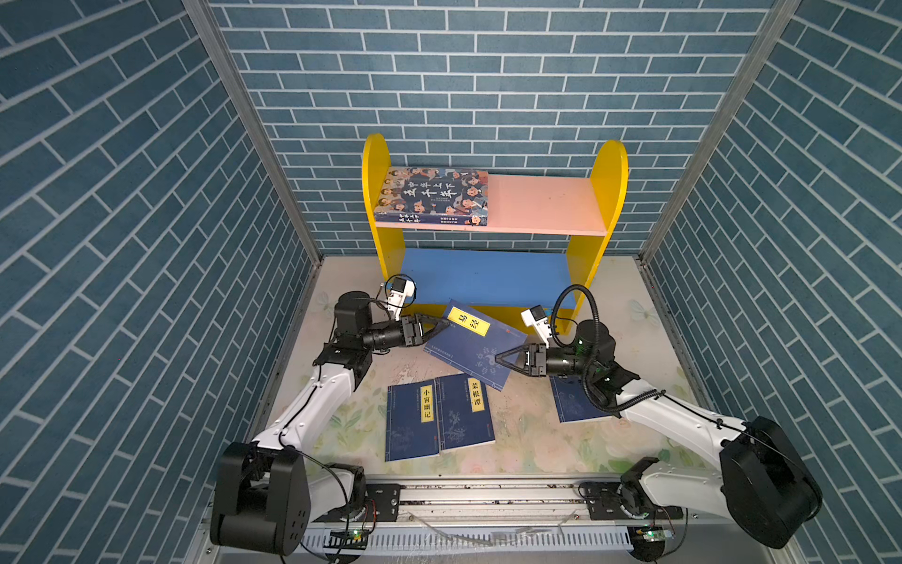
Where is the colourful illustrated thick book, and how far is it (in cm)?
(404, 196), 75.7 cm
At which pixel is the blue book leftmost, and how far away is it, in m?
(412, 426), 0.852 m
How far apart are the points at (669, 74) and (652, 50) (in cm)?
8.2
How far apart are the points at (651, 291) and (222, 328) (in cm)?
125.8
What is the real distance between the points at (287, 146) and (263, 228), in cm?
23.8
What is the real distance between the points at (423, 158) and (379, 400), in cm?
68.1
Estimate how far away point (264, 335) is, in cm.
97.3
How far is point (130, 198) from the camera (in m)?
0.580
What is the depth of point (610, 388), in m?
0.616
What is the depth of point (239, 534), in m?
0.405
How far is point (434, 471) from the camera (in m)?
0.798
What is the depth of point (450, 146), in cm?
96.7
